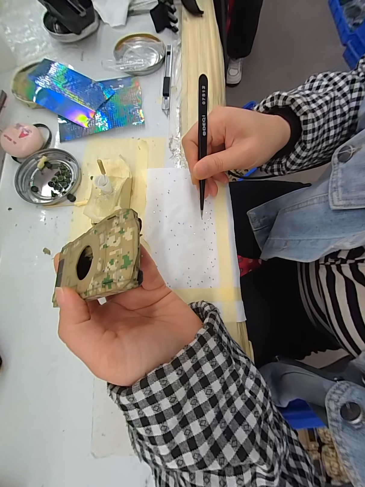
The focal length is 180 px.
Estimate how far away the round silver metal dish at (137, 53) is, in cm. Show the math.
Edges: (113, 53), (165, 53)
Physical span parallel to the image plane ≈ 8.3 cm
Span in pixels = 165 − 113 = 52 px
Depth = focal length × physical span ÷ span in pixels = 180 × 8.3 ÷ 52 = 28.7 cm
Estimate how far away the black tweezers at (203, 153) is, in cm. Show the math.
Edges: (203, 73), (201, 215)
Physical span parallel to the image plane ≈ 15.1 cm
Span in pixels = √((203 − 201)² + (215 − 73)²) = 142 px
Depth = focal length × physical span ÷ span in pixels = 180 × 15.1 ÷ 142 = 19.1 cm
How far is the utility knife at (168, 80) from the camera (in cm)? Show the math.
Edges: (169, 45), (165, 113)
Physical span parallel to the image plane ≈ 10.4 cm
Span in pixels = √((169 − 165)² + (113 − 45)²) = 68 px
Depth = focal length × physical span ÷ span in pixels = 180 × 10.4 ÷ 68 = 27.5 cm
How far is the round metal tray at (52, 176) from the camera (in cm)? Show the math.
Edges: (14, 176), (81, 176)
Physical span parallel to the image plane ≈ 8.7 cm
Span in pixels = 81 − 14 = 67 px
Depth = focal length × physical span ÷ span in pixels = 180 × 8.7 ÷ 67 = 23.4 cm
